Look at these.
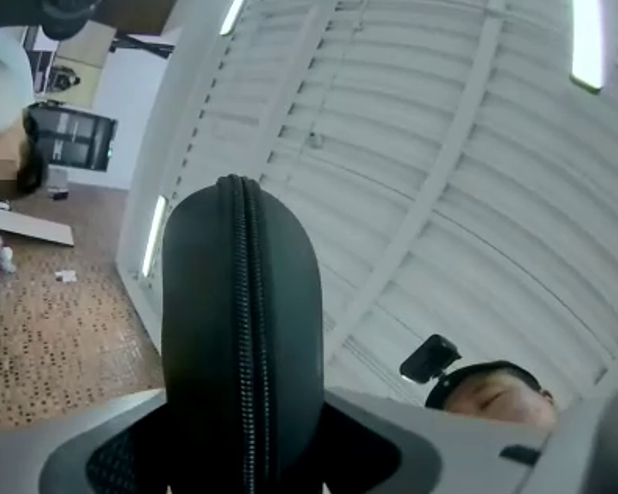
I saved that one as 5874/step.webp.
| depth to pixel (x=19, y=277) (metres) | 1.75 |
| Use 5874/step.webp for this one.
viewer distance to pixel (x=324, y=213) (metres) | 2.03 |
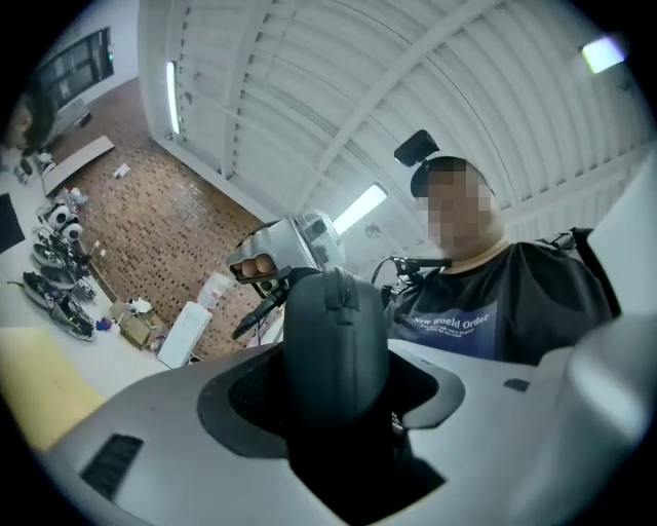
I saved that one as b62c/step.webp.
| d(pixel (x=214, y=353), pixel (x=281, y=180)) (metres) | 2.70 |
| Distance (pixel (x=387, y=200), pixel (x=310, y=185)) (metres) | 1.02 |
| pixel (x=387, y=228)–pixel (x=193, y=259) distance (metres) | 2.89 |
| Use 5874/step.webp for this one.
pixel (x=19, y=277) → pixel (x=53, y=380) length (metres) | 1.94 |
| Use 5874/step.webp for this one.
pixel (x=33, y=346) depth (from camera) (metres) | 1.32 |
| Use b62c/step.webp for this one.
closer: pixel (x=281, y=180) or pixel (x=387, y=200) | pixel (x=387, y=200) |
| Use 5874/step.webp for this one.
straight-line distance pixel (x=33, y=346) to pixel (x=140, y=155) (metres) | 3.16 |
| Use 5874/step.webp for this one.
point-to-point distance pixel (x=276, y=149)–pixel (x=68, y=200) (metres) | 6.13 |
